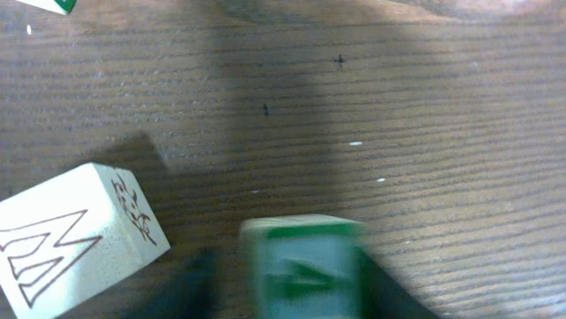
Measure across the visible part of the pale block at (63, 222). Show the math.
Real size ≈ 3.0 cm
Endpoints: (44, 183), (99, 293)
Size in the image = √((99 - 44)² + (293 - 183)²) = 123 px
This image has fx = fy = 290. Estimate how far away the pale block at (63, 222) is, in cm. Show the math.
Distance from the camera = focal length · real size / size in the image = 290 · 3.0 / 123 = 7.1 cm
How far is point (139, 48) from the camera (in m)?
0.11
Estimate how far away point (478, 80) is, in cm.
12.9
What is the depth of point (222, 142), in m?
0.11
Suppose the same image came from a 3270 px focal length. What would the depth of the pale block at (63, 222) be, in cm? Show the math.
Distance from the camera = focal length · real size / size in the image = 3270 · 3.0 / 123 = 79.8 cm
